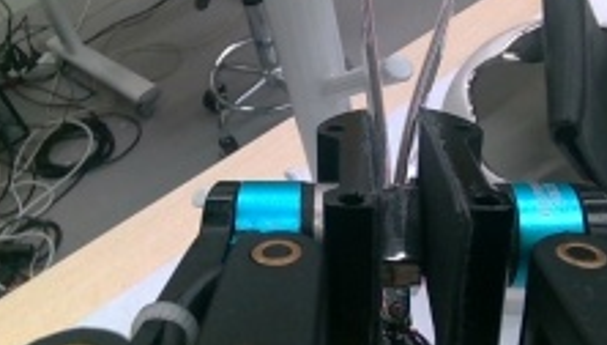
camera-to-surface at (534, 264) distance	72 millimetres
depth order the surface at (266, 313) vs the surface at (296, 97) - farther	the surface at (296, 97)
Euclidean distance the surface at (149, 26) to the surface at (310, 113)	1833 millimetres
